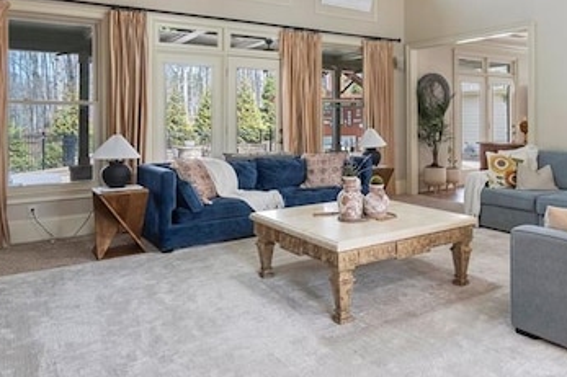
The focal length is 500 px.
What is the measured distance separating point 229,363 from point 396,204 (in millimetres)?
2003

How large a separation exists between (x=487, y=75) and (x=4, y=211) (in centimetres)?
770

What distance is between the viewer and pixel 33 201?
18.3 feet

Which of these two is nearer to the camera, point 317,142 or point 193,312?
point 193,312

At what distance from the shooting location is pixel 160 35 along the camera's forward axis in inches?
232

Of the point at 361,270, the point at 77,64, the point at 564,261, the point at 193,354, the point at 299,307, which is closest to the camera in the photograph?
the point at 564,261

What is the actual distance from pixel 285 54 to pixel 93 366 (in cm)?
466

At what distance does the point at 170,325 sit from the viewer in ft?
10.3

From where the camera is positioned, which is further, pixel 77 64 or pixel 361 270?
pixel 77 64

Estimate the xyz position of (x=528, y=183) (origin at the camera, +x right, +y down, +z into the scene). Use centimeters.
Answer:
(261, -4, 497)

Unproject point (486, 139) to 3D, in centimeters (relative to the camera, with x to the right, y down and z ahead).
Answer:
(386, -92, 893)

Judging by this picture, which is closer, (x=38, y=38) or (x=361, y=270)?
(x=361, y=270)

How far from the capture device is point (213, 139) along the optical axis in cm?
632

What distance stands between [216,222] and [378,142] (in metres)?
2.48

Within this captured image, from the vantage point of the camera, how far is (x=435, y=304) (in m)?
3.13

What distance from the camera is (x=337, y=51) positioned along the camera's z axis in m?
7.14

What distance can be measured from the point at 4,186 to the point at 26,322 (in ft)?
8.01

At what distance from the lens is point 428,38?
6.94m

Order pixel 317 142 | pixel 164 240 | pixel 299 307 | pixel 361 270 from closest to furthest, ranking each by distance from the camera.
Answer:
pixel 299 307 < pixel 361 270 < pixel 164 240 < pixel 317 142

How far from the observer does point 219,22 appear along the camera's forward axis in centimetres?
612

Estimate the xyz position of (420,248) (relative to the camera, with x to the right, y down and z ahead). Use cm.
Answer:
(91, 40, 324)

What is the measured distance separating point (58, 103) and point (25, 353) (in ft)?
11.3

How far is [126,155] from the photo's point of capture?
4.90 meters
